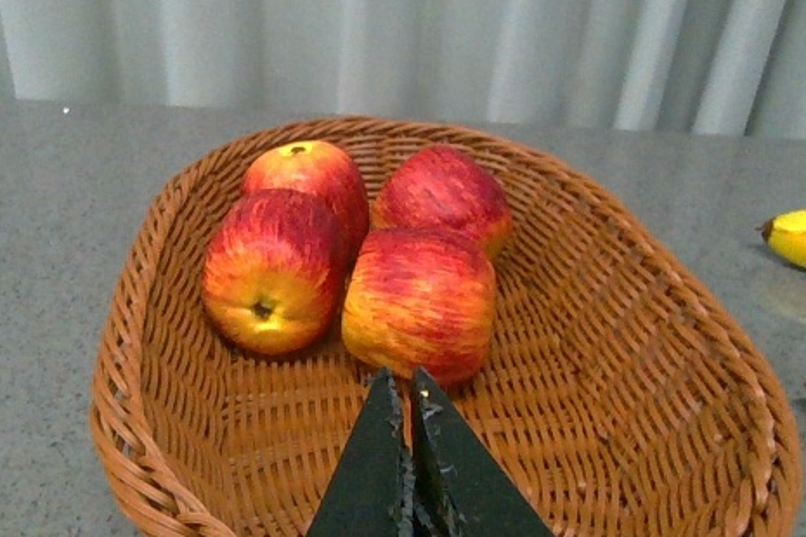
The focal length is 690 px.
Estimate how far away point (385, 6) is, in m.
0.614
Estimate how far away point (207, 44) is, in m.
0.641
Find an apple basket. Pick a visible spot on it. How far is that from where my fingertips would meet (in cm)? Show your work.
Where the fingertips would meet: at (385, 379), depth ≈ 10.2 cm
Apple basket: at (624, 401), depth ≈ 28.5 cm
Ahead = object depth - fingertip depth = 28.5 - 10.2 = 18.3 cm
Right of the fingertips ≈ 11.5 cm
Down from the fingertips ≈ 4.8 cm
Distance = √(ahead² + right² + down²) = √(18.3² + 11.5² + 4.8²) = 22.1 cm
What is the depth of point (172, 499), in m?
0.189
